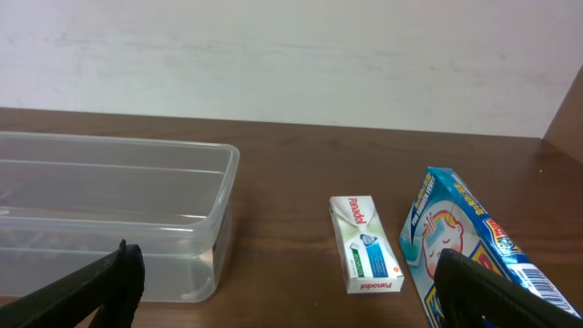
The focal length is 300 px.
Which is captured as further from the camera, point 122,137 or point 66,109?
point 66,109

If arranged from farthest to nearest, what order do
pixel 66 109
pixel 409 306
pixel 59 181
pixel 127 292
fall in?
1. pixel 66 109
2. pixel 59 181
3. pixel 409 306
4. pixel 127 292

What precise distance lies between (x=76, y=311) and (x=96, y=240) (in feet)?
0.586

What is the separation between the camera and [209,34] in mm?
529

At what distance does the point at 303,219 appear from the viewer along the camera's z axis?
1.203 ft

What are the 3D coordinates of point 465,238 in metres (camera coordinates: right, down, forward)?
(0.140, 0.060, 0.233)

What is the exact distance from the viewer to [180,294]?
255 millimetres

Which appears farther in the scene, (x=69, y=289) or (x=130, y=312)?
(x=130, y=312)

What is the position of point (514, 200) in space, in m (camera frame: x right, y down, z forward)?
(0.326, 0.055, 0.423)

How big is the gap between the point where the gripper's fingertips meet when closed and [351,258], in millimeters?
205

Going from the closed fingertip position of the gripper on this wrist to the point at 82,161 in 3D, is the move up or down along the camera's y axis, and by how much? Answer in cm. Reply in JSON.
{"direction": "up", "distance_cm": 3.6}

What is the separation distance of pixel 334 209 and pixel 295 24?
0.349 metres

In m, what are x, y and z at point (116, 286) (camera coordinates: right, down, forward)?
(-0.048, 0.034, 0.081)

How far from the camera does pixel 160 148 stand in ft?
1.023

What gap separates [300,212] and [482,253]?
20.7 cm

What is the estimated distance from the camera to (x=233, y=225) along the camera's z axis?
13.83 inches

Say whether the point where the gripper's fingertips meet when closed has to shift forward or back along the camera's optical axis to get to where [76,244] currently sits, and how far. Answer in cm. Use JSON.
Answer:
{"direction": "forward", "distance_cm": 12.5}

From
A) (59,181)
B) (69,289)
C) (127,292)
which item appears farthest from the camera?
(59,181)

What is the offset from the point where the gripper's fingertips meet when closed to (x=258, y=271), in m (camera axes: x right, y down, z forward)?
(-0.031, 0.074, 0.202)

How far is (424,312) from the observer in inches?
10.54

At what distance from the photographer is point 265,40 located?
1.756 feet

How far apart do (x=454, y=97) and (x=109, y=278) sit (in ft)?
2.145

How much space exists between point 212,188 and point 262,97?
304 millimetres

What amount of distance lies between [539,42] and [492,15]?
11.1 centimetres

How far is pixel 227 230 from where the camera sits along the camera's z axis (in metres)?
0.303

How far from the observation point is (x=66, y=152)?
31.5cm

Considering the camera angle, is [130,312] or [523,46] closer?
[130,312]
